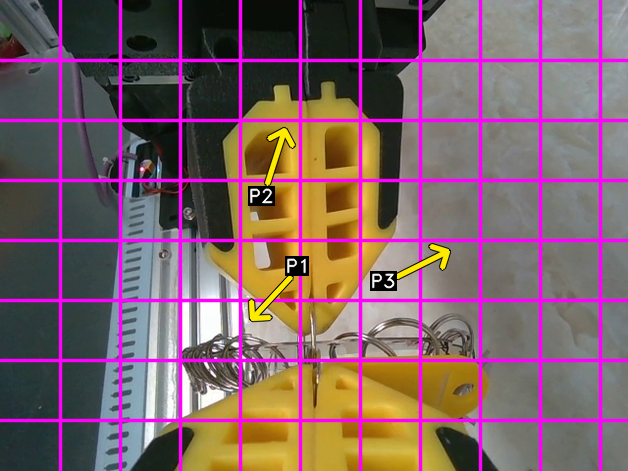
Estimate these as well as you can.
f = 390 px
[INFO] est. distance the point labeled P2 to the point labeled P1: 28.0 cm
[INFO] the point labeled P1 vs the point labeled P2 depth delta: 25.8 cm
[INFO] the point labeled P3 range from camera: 35.2 cm
